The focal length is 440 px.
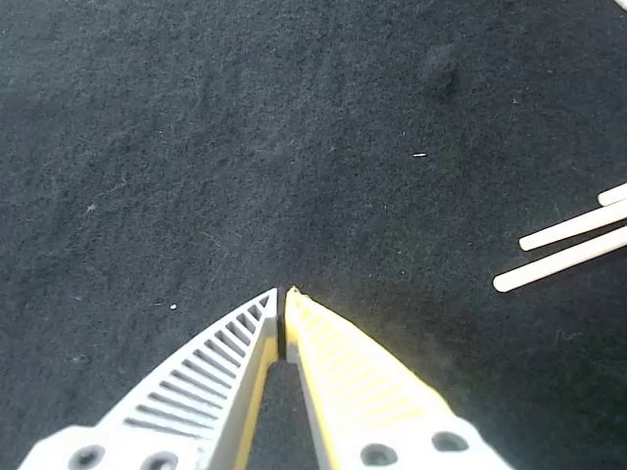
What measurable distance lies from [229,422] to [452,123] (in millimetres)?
141

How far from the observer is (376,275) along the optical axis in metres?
0.162

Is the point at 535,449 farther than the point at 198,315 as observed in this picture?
No

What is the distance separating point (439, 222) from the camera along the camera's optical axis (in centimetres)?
16.5

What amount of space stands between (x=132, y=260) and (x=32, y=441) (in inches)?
2.95

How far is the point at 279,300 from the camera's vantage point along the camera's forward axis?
16.0 centimetres

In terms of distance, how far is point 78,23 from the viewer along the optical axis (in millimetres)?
232

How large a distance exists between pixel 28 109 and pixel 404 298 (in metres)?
0.199

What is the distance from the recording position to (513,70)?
180 millimetres

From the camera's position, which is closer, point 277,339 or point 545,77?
point 277,339

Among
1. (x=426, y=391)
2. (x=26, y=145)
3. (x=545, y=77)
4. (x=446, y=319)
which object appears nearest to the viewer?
(x=426, y=391)

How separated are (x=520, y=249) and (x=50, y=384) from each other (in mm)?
182

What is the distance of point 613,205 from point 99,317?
19.5cm

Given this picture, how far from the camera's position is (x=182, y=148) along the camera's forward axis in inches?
7.73

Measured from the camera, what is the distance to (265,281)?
0.557ft

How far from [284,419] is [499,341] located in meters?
0.077

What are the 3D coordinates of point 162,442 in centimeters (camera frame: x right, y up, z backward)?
(-2.3, -3.5, -7.4)

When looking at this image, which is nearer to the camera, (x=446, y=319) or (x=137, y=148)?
(x=446, y=319)

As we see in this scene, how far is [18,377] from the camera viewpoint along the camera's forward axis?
0.175 m

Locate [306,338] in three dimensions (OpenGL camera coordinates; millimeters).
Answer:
(1, -28, -113)

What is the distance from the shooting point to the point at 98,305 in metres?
0.179

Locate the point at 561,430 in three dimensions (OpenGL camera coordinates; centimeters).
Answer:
(8.0, -6.2, -13.7)

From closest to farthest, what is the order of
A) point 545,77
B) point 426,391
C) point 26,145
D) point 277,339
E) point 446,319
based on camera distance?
point 426,391 < point 277,339 < point 446,319 < point 545,77 < point 26,145
